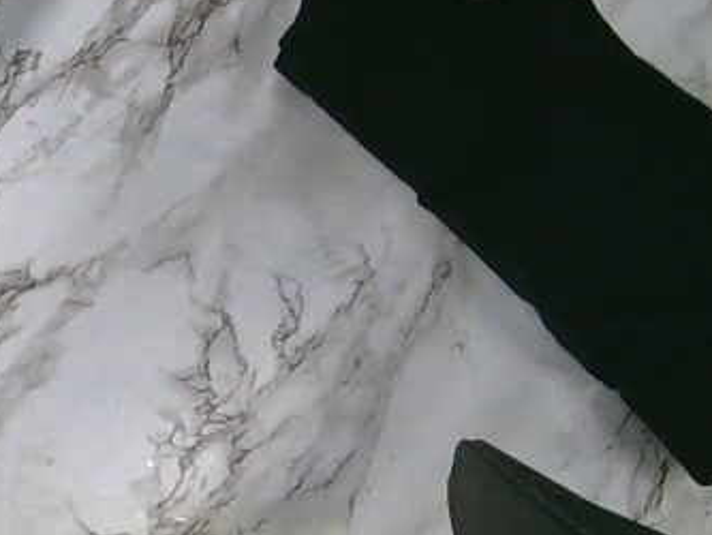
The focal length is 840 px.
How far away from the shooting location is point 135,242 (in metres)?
0.31

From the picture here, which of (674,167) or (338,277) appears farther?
(338,277)

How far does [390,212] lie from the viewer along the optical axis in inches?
12.44

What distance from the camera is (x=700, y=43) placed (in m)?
0.33

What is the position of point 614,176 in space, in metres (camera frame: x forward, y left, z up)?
(0.286, -0.081, 0.028)

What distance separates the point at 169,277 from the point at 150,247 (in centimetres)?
1.4

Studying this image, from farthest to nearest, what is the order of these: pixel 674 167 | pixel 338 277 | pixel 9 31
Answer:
1. pixel 9 31
2. pixel 338 277
3. pixel 674 167

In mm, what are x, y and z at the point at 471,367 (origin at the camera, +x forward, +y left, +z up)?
(304, -40, -36)

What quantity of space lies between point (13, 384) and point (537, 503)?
0.25 meters

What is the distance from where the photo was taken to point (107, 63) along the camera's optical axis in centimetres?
32.9

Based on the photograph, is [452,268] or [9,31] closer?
[452,268]

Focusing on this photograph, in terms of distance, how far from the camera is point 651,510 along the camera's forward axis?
0.29 metres

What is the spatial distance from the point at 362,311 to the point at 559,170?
8.1 centimetres

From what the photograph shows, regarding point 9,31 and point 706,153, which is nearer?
point 706,153

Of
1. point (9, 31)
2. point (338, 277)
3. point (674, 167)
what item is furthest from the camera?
point (9, 31)

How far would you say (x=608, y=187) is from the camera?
28.6cm

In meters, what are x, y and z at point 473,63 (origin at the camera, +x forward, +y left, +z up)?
(0.298, -0.038, 0.068)

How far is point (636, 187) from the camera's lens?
28.5 centimetres

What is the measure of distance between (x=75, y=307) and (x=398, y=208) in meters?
0.13

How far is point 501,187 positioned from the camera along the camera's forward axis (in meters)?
0.29

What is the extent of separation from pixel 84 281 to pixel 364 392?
0.11m

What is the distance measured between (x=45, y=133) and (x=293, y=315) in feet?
0.40

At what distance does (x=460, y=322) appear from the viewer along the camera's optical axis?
30.8 cm
